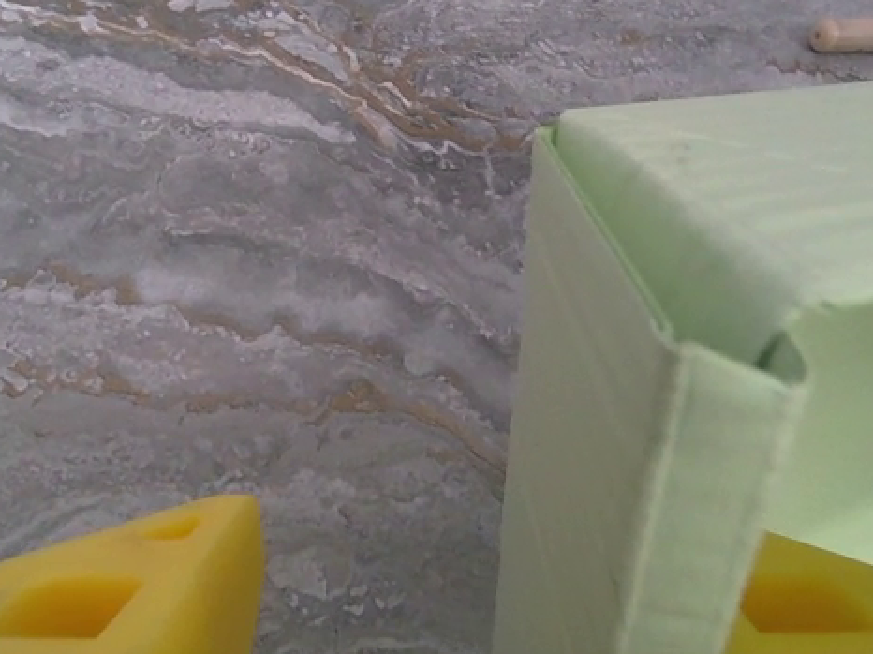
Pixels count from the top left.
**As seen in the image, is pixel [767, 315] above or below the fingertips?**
In the image, pixel [767, 315] is above the fingertips.

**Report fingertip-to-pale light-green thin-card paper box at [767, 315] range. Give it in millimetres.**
Distance from the claw tips to the pale light-green thin-card paper box is estimated at 60 mm.

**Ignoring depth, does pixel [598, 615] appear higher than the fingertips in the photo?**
No.

